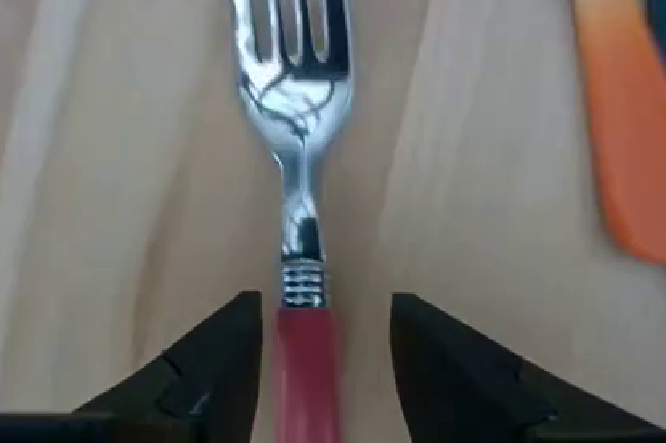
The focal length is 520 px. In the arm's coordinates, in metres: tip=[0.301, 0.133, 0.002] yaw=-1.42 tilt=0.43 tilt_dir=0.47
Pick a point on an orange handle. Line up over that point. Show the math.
Orange handle: at (644, 142)
Going straight down, the gripper lands at: (329, 314)
Gap right in the image ≈ 0.069 m
Gap up in the image ≈ 0.038 m
Image right, in the arm's axes = (cos(yaw), sin(yaw)) = (cos(-1.42), sin(-1.42)) = (0.150, -0.989)
Image up, in the arm's axes = (-sin(yaw), cos(yaw)) = (0.989, 0.150)
Move = gap right × image right + gap up × image up = 0.069 × (0.150, -0.989) + 0.038 × (0.989, 0.150) = (0.048, -0.063) m
Goal = tip + move = (0.301, 0.133) + (0.048, -0.063) = (0.349, 0.070) m
Distance to move = √(0.048² + (-0.063)²) = 0.079 m
Lined up already (within 0.02 m)? 0.079 ≥ 0.02, so no
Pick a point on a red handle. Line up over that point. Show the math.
Red handle: at (310, 398)
Going straight down, the gripper lands at: (329, 314)
Gap right in the image ≈ -0.005 m
Gap up in the image ≈ -0.019 m
Image right, in the arm's axes = (cos(yaw), sin(yaw)) = (cos(-1.42), sin(-1.42)) = (0.150, -0.989)
Image up, in the arm's axes = (-sin(yaw), cos(yaw)) = (0.989, 0.150)
Move = gap right × image right + gap up × image up = -0.005 × (0.150, -0.989) + (-0.019) × (0.989, 0.150) = (-0.020, 0.002) m
Goal = tip + move = (0.301, 0.133) + (-0.020, 0.002) = (0.281, 0.135) m
Distance to move = √((-0.020)² + 0.002²) = 0.02010 m
Lined up already (within 0.02 m)? 0.02010 ≥ 0.02, so no
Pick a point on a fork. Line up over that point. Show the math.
Fork: at (300, 113)
Going straight down, the gripper lands at: (329, 314)
Gap right in the image ≈ -0.007 m
Gap up in the image ≈ 0.047 m
Image right, in the arm's axes = (cos(yaw), sin(yaw)) = (cos(-1.42), sin(-1.42)) = (0.150, -0.989)
Image up, in the arm's axes = (-sin(yaw), cos(yaw)) = (0.989, 0.150)
Move = gap right × image right + gap up × image up = -0.007 × (0.150, -0.989) + 0.047 × (0.989, 0.150) = (0.045, 0.014) m
Goal = tip + move = (0.301, 0.133) + (0.045, 0.014) = (0.346, 0.147) m
Distance to move = √(0.045² + 0.014²) = 0.047 m
Lined up already (within 0.02 m)? 0.047 ≥ 0.02, so no
